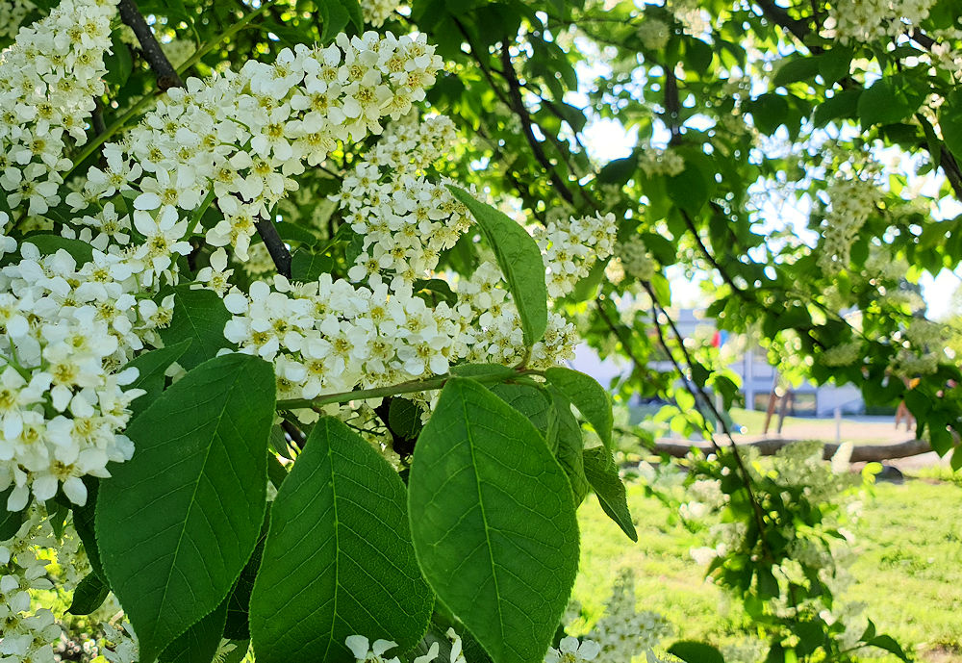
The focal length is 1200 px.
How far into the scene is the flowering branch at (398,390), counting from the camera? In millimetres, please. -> About 353 millimetres from the camera.
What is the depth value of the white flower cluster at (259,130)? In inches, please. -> Close to 15.8 inches.
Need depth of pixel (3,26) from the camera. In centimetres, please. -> Roughly 66.1 centimetres.
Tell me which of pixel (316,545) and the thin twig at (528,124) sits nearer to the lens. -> It's pixel (316,545).
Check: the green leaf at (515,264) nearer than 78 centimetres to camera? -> yes
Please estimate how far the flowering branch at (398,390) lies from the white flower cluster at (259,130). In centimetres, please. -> About 10.9 centimetres, straight-line.
